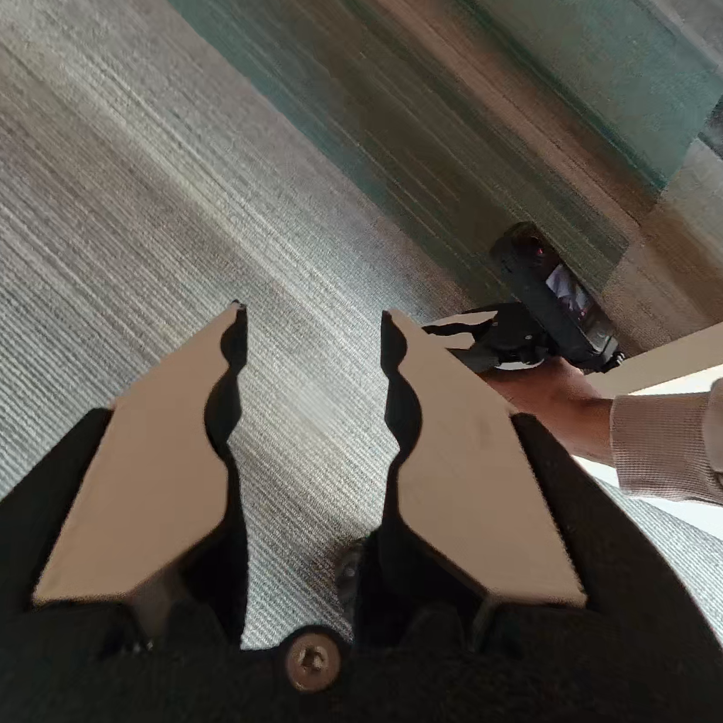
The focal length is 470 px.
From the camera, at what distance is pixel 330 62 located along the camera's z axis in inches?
33.00

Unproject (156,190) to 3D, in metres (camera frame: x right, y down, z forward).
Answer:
(-0.280, -0.231, 0.618)

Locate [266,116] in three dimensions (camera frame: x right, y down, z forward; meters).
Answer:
(-0.154, -0.388, 0.738)

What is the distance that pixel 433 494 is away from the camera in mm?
78

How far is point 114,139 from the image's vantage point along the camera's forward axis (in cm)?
61.6

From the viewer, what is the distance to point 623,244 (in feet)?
3.207

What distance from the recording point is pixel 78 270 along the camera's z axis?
541mm

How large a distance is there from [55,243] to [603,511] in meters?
0.639

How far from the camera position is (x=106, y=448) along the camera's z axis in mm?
81

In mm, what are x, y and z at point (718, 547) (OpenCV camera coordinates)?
(552, 290, 791)

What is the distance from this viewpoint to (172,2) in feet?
2.427

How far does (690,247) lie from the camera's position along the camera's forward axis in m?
1.062

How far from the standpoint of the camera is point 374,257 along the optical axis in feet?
2.390

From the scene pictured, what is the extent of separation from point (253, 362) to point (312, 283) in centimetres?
15.1
